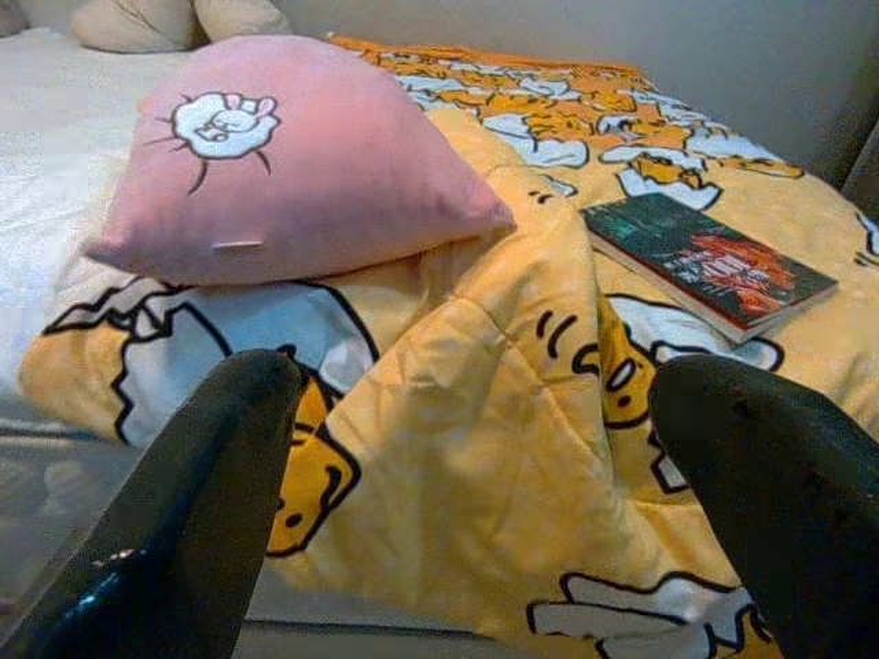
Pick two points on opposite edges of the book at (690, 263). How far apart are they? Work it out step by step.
Physical size: about 20.5 cm
Endpoints: (583, 210), (791, 314)
Size in the image = sqrt((791 - 583)^2 + (314 - 210)^2) = 233 px
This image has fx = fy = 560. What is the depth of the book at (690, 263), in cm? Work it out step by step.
Depth = focal length * physical size / size in the image = 560 * 20.5 / 233 = 49.3 cm
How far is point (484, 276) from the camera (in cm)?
38.9
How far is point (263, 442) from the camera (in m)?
0.082
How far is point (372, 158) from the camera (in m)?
0.372
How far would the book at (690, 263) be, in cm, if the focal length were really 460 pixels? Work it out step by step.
Depth = focal length * physical size / size in the image = 460 * 20.5 / 233 = 40.5 cm
